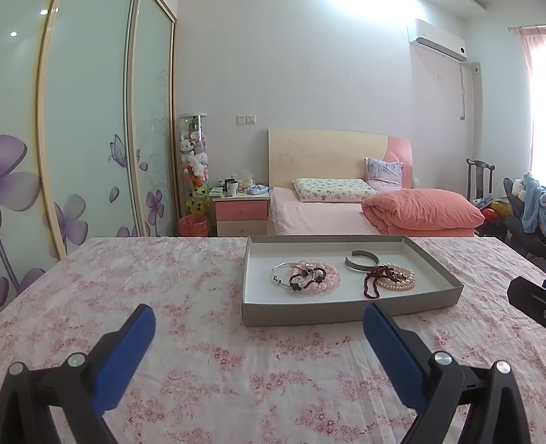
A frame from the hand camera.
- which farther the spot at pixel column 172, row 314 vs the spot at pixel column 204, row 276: spot at pixel column 204, row 276
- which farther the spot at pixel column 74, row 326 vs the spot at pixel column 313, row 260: spot at pixel column 313, row 260
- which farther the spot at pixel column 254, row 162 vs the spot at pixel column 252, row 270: spot at pixel column 254, row 162
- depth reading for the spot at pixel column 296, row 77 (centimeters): 208
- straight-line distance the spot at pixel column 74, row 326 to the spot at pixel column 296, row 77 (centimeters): 242
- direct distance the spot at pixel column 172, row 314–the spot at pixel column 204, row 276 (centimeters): 10
